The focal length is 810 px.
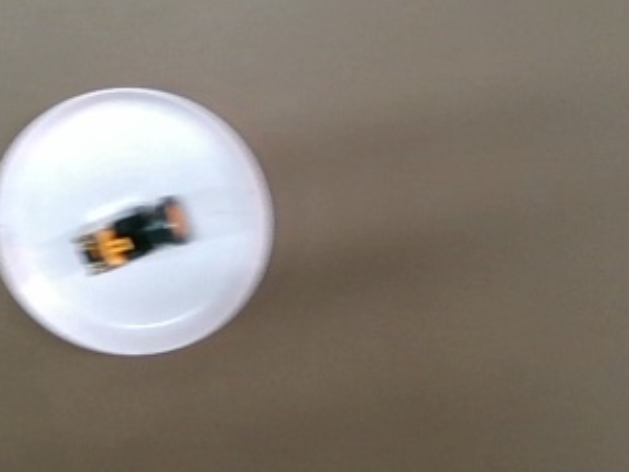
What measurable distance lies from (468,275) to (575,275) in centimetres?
7.7

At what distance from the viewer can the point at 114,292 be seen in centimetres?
56.1

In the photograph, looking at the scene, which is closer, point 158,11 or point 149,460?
point 158,11

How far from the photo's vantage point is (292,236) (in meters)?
0.57

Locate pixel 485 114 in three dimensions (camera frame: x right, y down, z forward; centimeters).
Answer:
(11.4, -8.2, 56.0)

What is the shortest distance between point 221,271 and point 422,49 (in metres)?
0.20

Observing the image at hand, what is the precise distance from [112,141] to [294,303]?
170 mm

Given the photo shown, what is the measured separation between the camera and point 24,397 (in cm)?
57.7

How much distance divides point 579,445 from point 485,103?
27.2cm

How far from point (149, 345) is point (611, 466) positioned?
363 mm

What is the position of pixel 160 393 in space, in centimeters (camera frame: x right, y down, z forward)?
(-11.3, 11.5, 58.7)

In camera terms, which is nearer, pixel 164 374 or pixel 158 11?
pixel 158 11

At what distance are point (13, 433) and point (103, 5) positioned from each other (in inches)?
12.46

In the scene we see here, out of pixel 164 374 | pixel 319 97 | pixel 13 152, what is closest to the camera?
pixel 13 152

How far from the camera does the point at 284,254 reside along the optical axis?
570mm

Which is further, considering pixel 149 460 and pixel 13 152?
pixel 149 460

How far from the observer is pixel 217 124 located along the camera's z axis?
527 millimetres

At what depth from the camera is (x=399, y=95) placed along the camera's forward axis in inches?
21.69

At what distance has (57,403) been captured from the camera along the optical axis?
1.908ft

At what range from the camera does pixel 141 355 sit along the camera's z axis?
0.58 metres

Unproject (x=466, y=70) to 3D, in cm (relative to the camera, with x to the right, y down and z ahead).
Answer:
(10.0, -11.0, 55.1)

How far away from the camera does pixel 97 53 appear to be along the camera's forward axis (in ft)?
1.72

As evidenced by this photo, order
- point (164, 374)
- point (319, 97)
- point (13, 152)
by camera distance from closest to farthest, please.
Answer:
1. point (13, 152)
2. point (319, 97)
3. point (164, 374)
